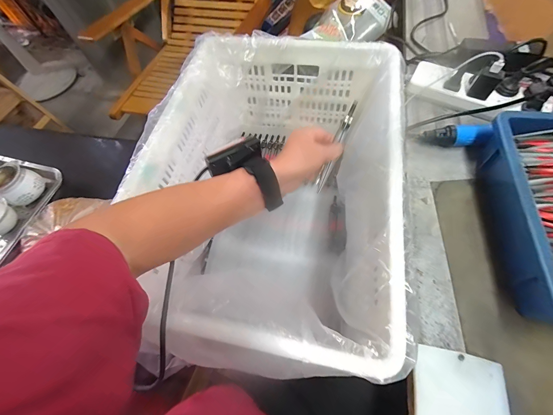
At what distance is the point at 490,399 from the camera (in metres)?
0.282

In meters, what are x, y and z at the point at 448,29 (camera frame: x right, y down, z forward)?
(0.394, -0.409, 0.605)

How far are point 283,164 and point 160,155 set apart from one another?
197 millimetres

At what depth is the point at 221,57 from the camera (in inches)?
19.20

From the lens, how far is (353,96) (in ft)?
1.731

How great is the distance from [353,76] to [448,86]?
167 mm

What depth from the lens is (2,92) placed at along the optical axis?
1.160m

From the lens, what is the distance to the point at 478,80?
1.448 feet

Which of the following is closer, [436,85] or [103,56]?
[436,85]

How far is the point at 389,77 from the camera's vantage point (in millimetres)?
411

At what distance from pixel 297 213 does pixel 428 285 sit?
0.272 metres

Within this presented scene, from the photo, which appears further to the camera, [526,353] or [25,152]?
[25,152]

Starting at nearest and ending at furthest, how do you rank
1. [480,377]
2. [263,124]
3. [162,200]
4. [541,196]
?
[162,200] → [480,377] → [541,196] → [263,124]

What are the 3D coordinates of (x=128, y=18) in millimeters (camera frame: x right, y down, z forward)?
(-547, -699, 974)

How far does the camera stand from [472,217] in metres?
0.386

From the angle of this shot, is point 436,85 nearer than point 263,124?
Yes

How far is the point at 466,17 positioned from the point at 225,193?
75.0 centimetres

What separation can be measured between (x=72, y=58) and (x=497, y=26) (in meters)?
1.926

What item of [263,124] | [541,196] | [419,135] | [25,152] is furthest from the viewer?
[25,152]

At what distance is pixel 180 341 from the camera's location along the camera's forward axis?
0.906ft

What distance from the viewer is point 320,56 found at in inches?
18.31

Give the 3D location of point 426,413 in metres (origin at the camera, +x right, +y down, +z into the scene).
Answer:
(0.162, 0.222, 0.285)

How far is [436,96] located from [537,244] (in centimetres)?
30.6
